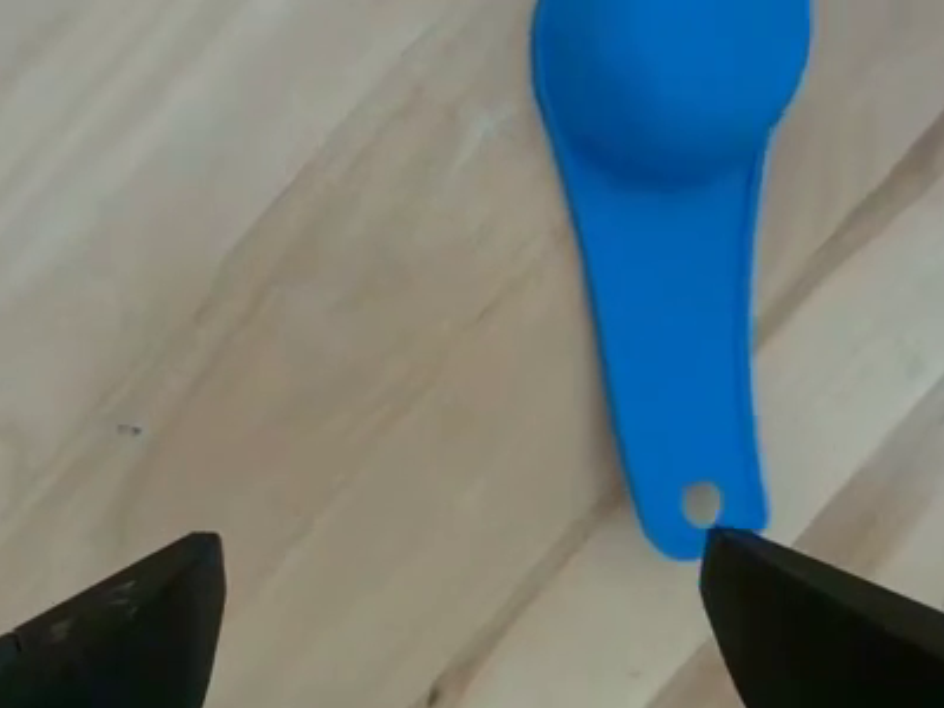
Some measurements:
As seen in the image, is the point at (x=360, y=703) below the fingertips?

yes

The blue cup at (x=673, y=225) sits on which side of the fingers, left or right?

right

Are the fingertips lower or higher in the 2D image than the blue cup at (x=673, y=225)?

lower

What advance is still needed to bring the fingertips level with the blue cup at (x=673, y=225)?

around 6.6 centimeters

